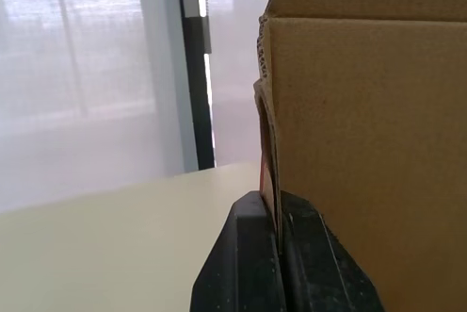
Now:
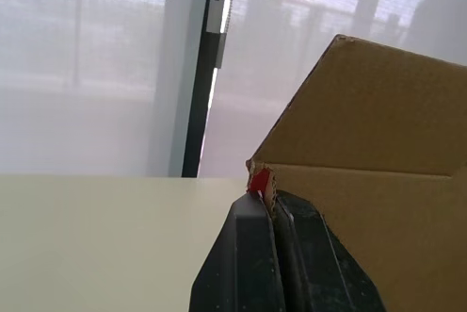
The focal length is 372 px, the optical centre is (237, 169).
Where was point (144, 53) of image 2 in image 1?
[142, 68]
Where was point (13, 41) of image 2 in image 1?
[17, 87]
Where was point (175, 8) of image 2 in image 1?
[160, 16]
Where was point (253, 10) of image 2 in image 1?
out of view
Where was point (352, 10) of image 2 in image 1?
out of view
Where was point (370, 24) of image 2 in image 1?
out of view
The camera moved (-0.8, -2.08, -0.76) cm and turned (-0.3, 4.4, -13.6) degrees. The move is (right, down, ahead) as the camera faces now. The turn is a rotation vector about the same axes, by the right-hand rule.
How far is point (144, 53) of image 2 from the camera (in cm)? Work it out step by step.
Match in image 1: (142, 68)
Lens distortion: small
Corrected for the turn = (142, 68) rotated by (0.3, -4.4, 13.6) degrees = (139, 40)
Disparity in y = 40 - 53 = -13 px
Pixels from centre = 40 - 169 = -129 px
Depth = (focal length * move down - pixels from centre * move ahead) / disparity = (372 * (-2.08) - (-129) * (-0.76)) / (-13) = (-773.76 - 98.04) / (-13) = -871.8 / (-13) = 67.1 cm
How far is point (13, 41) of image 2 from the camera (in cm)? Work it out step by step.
Match in image 1: (17, 87)
Lens distortion: small
Corrected for the turn = (17, 87) rotated by (0.3, -4.4, 13.6) degrees = (4, 26)
Disparity in y = 26 - 41 = -15 px
Pixels from centre = 26 - 169 = -143 px
Depth = (focal length * move down - pixels from centre * move ahead) / disparity = (372 * (-2.08) - (-143) * (-0.76)) / (-15) = (-773.76 - 108.68) / (-15) = -882.44 / (-15) = 58.8 cm
